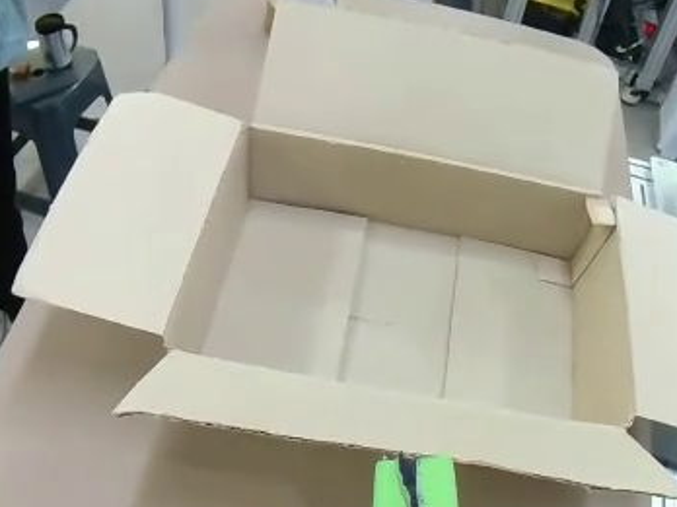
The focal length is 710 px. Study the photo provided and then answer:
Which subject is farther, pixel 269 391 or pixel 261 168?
pixel 261 168

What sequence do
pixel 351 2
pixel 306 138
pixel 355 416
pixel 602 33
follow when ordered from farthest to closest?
pixel 602 33, pixel 351 2, pixel 306 138, pixel 355 416

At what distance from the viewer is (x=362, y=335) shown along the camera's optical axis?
2.074 feet

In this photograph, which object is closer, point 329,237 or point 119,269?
point 119,269

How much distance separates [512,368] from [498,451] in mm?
239

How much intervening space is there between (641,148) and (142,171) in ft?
6.946

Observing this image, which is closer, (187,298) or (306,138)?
(187,298)

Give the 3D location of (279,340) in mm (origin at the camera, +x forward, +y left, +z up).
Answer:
(617, 53, -77)

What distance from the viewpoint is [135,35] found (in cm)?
245.8

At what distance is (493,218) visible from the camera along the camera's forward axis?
695 millimetres

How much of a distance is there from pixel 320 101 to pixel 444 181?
0.460ft

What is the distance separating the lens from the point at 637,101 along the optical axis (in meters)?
2.457

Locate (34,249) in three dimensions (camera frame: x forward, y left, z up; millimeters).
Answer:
(503, 232, 6)

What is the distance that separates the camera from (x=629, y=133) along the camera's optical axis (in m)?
2.333

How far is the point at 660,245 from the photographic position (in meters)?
0.609

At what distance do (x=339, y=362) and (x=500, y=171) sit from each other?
233 mm

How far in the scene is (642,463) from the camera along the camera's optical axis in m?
0.413

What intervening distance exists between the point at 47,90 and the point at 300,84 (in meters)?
1.113

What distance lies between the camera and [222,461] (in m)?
0.544

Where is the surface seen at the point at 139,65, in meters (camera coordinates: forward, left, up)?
(2.343, 0.696, 0.663)

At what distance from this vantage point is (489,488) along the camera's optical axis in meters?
0.552

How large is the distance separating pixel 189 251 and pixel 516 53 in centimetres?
35.6

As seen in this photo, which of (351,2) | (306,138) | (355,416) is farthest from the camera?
(351,2)
